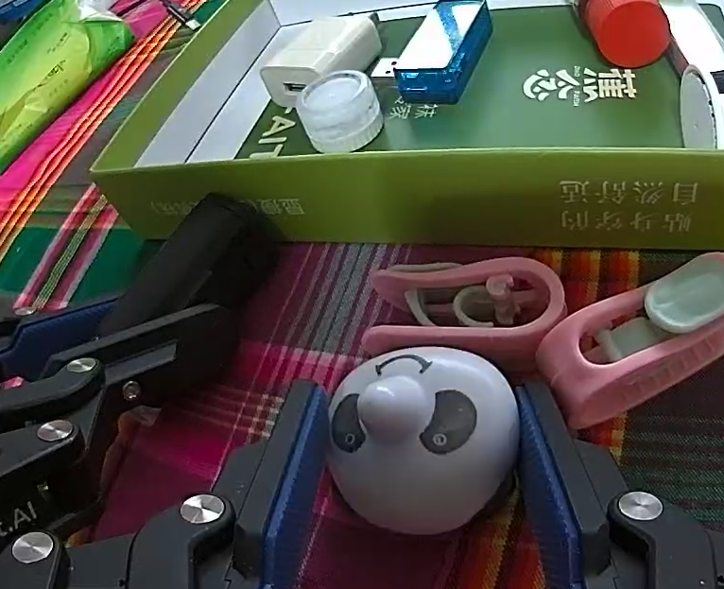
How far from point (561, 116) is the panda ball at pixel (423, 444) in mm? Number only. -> 121
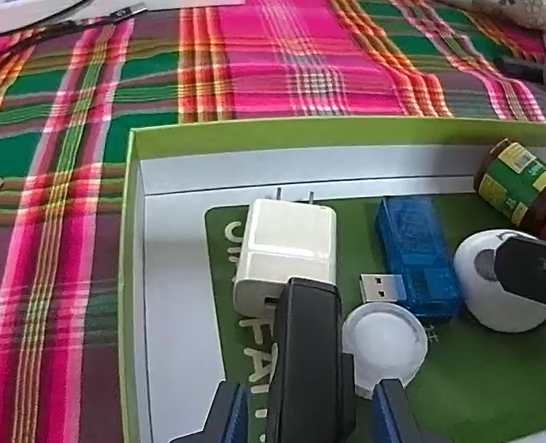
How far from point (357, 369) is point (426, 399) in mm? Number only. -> 30
